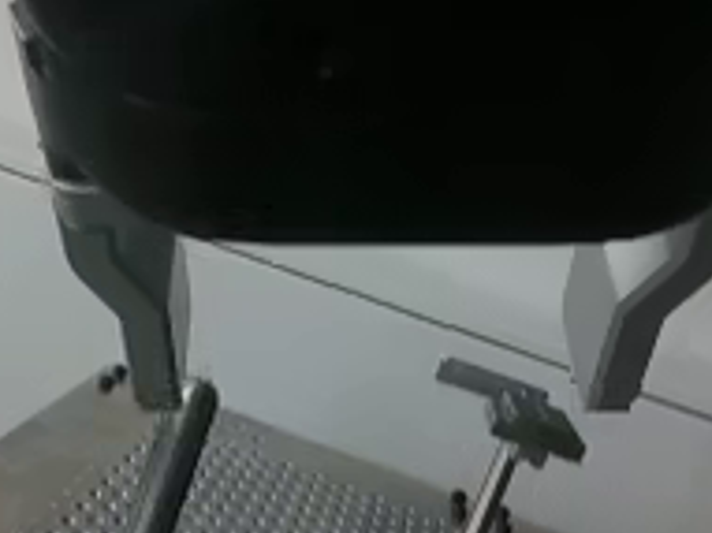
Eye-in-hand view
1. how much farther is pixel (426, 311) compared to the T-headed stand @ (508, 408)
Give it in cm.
65.5 cm
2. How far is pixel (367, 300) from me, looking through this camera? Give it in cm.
119.0 cm
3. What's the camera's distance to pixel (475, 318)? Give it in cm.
122.8 cm
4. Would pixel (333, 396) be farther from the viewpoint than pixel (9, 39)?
no
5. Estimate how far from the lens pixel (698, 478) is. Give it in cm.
117.7 cm
